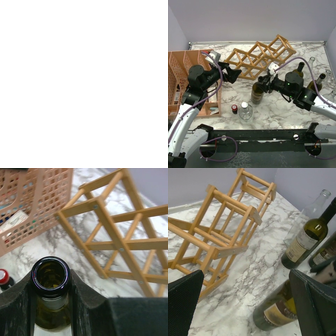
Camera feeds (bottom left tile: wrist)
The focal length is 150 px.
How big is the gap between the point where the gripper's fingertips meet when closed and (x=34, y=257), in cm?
32.3

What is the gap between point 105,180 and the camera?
13.56 inches

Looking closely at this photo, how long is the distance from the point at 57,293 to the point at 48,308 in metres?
0.038

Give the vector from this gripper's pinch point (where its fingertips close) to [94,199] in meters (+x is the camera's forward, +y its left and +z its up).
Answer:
(0.116, -0.046, 0.108)

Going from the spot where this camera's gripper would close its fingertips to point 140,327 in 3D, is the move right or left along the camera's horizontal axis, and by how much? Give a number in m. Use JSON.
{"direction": "right", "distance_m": 0.041}

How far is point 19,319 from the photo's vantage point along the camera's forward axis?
7.7 cm

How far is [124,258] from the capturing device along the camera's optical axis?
0.330 meters

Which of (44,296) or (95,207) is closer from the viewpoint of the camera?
(44,296)

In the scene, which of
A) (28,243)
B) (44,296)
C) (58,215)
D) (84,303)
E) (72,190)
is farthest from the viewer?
(72,190)

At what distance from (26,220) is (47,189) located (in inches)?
3.93

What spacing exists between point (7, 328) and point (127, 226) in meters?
0.555

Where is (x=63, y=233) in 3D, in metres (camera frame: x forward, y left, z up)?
(0.511, 0.072, 0.064)

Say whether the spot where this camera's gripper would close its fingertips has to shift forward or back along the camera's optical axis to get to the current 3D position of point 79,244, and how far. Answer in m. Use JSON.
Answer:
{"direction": "forward", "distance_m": 0.228}

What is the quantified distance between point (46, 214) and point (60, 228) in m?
0.083

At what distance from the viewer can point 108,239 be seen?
523 mm

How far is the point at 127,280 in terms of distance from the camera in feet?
1.504

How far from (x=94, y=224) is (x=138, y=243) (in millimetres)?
276

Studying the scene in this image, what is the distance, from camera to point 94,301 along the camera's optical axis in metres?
0.073

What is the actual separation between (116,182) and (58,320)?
273 millimetres

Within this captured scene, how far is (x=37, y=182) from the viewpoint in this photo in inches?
13.47

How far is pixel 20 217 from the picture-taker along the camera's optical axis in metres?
0.438

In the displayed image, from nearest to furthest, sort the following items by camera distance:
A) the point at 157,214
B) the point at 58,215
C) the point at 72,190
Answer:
the point at 58,215
the point at 157,214
the point at 72,190

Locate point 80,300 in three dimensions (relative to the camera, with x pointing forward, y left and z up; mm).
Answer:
(78, 2, -24)

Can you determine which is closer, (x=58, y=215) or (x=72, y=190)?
(x=58, y=215)

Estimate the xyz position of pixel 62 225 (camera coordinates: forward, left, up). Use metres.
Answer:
(0.347, 0.049, 0.060)

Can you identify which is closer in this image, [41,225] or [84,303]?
[84,303]

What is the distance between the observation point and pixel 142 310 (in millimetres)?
35
